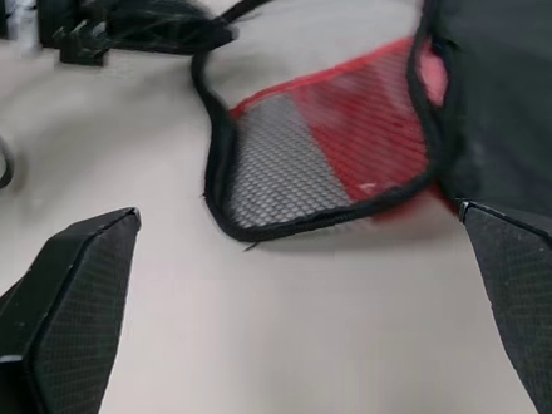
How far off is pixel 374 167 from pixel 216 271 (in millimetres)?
86

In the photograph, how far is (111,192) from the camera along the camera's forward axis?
10.65 inches

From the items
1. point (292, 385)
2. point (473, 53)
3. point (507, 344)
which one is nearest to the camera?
point (507, 344)

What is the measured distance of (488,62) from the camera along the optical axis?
252 millimetres

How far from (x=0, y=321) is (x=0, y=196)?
25.0 centimetres

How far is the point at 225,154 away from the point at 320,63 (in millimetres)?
108

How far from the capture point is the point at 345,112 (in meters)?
0.261

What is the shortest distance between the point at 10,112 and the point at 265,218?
0.222 meters

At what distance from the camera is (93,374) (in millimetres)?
77

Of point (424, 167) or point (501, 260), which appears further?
point (424, 167)

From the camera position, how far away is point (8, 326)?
0.062 metres

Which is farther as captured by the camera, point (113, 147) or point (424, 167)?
point (113, 147)

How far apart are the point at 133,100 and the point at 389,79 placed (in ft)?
0.564

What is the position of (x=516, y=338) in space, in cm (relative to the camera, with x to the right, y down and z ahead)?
(4.1, 2.2, 8.8)

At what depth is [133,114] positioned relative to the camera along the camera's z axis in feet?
1.051

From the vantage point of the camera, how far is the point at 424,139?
224 mm

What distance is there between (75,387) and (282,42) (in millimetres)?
321

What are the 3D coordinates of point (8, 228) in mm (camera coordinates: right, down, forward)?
(-144, 12, 260)

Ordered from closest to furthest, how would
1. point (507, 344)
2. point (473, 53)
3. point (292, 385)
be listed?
1. point (507, 344)
2. point (292, 385)
3. point (473, 53)

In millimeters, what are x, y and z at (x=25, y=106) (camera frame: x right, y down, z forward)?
(-178, -72, 341)

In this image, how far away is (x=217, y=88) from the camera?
0.327m

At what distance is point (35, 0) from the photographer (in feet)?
0.855

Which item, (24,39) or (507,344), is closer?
(507,344)
